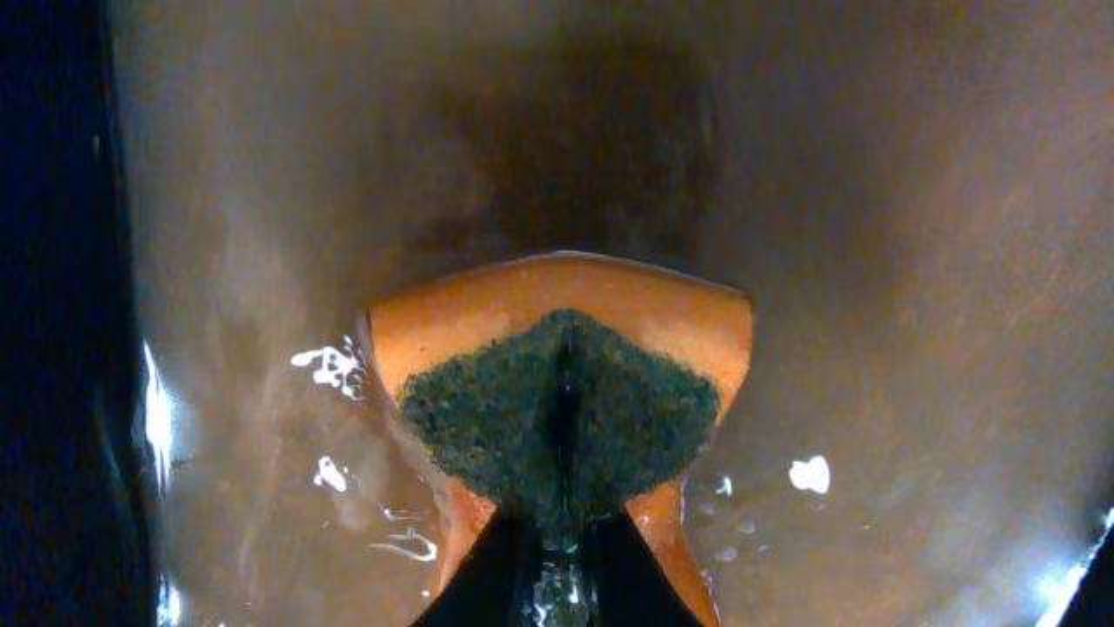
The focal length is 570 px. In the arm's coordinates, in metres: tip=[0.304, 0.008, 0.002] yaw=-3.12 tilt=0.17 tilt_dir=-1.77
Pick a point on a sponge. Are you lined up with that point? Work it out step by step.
Sponge: at (561, 410)
Going straight down, the gripper lands at: (553, 480)
Gap right in the image ≈ 0.001 m
Gap up in the image ≈ 0.026 m
Image right, in the arm's axes = (cos(yaw), sin(yaw)) = (cos(-3.12), sin(-3.12)) = (-1.000, -0.022)
Image up, in the arm's axes = (-sin(yaw), cos(yaw)) = (0.022, -1.000)
Move = gap right · image right + gap up · image up = 0.001 · (-1.000, -0.022) + 0.026 · (0.022, -1.000) = (0.000, -0.026) m
Target = tip + move = (0.304, 0.008) + (0.000, -0.026) = (0.304, -0.018) m
Length of the move = √(0.000² + (-0.026)²) = 0.026 m
Lined up (within 0.02 m)? 0.026 ≥ 0.02, so no
